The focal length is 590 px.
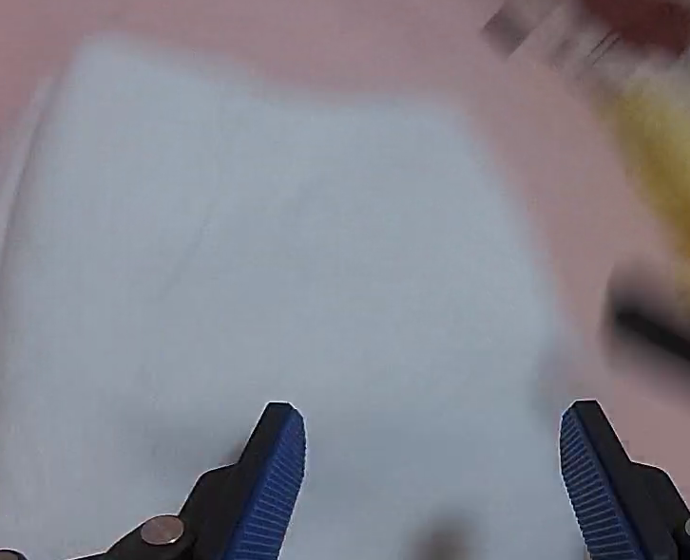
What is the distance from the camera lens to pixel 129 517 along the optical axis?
0.405 feet

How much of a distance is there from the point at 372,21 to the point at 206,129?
18.12 inches

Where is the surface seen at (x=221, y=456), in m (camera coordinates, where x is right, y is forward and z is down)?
(-0.032, 0.143, 0.044)

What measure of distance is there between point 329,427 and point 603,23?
1408 mm

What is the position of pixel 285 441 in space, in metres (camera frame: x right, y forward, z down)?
(-0.012, 0.110, 0.031)

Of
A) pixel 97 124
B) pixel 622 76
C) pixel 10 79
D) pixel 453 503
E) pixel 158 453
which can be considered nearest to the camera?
pixel 158 453

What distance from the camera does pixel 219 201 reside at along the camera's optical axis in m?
0.20

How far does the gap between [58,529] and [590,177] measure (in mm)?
702

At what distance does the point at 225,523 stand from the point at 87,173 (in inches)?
5.16

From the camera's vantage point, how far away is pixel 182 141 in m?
0.20

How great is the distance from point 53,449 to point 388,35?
576 mm

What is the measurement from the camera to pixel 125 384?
0.14 m

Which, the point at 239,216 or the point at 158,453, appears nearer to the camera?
the point at 158,453

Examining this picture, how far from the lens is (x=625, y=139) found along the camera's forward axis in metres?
0.96

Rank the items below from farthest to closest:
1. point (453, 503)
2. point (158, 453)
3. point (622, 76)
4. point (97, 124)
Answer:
point (622, 76) > point (97, 124) > point (453, 503) > point (158, 453)

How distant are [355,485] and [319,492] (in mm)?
11

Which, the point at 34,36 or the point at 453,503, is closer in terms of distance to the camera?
the point at 453,503

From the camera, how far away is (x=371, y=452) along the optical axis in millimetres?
162

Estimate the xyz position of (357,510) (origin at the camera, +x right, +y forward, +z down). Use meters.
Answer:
(0.002, 0.150, 0.062)

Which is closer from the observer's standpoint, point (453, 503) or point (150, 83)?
point (453, 503)

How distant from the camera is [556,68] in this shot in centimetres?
103.6

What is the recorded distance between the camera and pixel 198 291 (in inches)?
6.83

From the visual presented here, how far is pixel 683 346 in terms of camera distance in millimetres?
165
